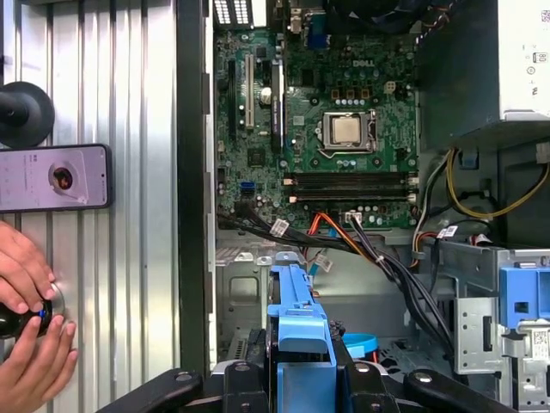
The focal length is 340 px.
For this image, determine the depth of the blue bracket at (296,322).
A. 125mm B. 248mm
A.
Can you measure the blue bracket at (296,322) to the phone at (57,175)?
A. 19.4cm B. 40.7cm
B.
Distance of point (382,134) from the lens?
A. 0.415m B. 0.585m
A.
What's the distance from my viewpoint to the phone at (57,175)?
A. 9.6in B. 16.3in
B.
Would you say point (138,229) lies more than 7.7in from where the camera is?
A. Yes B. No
A.
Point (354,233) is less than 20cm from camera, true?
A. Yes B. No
B.
